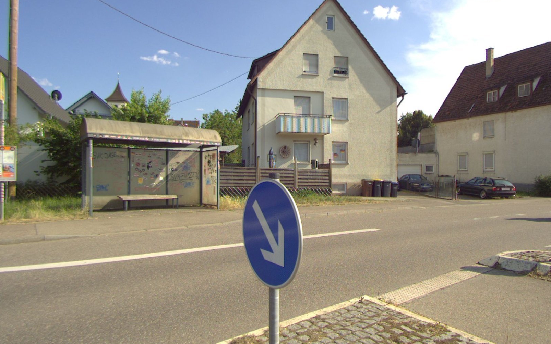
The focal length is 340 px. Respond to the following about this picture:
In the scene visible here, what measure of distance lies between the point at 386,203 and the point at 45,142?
1477cm

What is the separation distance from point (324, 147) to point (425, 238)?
14119 millimetres

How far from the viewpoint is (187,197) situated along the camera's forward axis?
1245 centimetres

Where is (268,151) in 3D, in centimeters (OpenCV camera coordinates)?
(-34, -104, 1772)

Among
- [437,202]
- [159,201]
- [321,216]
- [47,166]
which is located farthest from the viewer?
[437,202]

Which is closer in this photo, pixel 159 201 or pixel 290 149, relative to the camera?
pixel 159 201

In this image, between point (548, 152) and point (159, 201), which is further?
point (548, 152)

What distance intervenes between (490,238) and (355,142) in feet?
46.9

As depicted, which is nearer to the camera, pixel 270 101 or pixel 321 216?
pixel 321 216

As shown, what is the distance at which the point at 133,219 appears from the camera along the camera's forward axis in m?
8.99

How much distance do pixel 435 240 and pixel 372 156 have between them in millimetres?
14873

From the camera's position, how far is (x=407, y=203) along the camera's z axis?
1448cm

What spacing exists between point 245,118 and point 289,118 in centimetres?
818

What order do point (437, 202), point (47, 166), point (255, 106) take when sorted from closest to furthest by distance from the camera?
point (47, 166), point (437, 202), point (255, 106)

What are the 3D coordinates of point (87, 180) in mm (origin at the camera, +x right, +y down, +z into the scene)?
(-5085, 215, 9294)

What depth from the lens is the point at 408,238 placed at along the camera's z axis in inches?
292

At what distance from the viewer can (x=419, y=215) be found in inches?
441

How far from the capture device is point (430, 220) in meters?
10.2

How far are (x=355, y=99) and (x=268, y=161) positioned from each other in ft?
25.6

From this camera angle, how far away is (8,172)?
8.43 meters

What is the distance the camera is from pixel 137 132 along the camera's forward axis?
10023mm

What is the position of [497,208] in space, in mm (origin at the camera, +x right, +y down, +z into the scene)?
(9197, 1468, 13747)

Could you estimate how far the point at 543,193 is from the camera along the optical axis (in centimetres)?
2265
